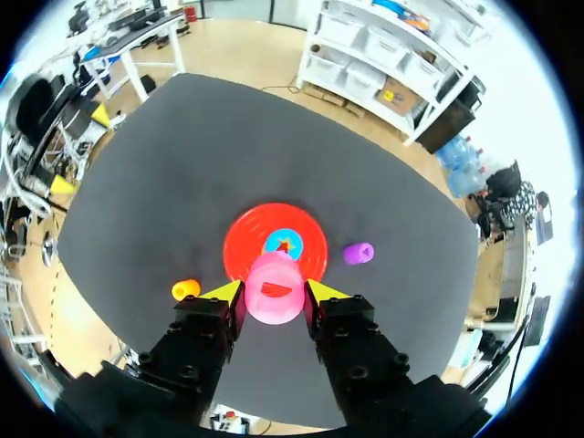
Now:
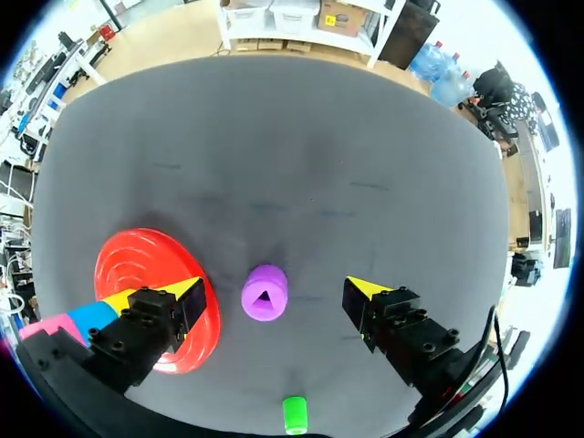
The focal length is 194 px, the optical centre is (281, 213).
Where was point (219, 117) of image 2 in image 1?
[347, 168]
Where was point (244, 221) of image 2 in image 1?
[353, 223]
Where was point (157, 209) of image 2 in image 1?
[307, 200]
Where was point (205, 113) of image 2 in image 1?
[340, 162]
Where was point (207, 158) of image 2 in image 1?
[340, 187]
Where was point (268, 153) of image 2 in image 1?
[367, 197]
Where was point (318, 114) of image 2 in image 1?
[389, 186]
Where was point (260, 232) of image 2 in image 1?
[358, 230]
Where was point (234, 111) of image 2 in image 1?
[354, 169]
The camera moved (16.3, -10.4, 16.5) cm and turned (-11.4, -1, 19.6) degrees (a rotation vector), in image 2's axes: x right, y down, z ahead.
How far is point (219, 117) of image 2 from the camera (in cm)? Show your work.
Same point in image 1: (347, 168)
Lens distortion: too large to triangulate
Depth ≈ 18.8 cm
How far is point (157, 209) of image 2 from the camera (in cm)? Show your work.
Same point in image 1: (307, 200)
Lens distortion: too large to triangulate
Depth ≈ 17.5 cm
